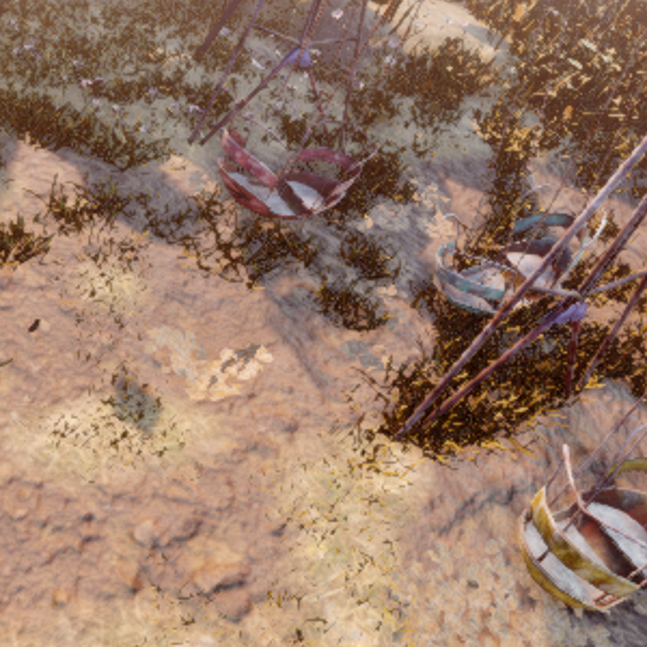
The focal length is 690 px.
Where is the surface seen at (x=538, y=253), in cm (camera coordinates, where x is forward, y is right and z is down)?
(1047, 311, -109)

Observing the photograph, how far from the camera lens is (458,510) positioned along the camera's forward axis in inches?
282

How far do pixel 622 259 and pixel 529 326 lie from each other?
4.46 m

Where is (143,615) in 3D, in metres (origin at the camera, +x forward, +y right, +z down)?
(5.29, -1.37, 2.15)

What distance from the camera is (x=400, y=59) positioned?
1599 cm

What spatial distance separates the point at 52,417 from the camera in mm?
6332

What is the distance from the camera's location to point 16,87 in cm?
1033

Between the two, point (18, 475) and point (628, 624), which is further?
point (628, 624)

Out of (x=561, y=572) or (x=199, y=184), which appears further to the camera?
(x=199, y=184)

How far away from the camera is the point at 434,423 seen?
7417mm

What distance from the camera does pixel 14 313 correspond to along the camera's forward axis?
22.9 feet

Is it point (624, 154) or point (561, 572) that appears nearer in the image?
point (561, 572)

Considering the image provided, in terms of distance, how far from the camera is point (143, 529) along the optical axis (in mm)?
5774

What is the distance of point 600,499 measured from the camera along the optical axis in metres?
7.72

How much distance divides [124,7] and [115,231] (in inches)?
329

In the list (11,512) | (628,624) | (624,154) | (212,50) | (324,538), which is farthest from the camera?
(624,154)

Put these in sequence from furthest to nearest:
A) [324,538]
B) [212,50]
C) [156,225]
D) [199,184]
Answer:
[212,50] → [199,184] → [156,225] → [324,538]

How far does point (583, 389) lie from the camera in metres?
9.21

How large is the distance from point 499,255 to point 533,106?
7.58 metres

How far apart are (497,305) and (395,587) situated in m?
4.38

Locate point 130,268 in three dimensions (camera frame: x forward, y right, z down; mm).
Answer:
(8043, -2327, -683)

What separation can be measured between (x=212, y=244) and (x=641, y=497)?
577 cm

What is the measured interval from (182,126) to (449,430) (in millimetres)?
6662
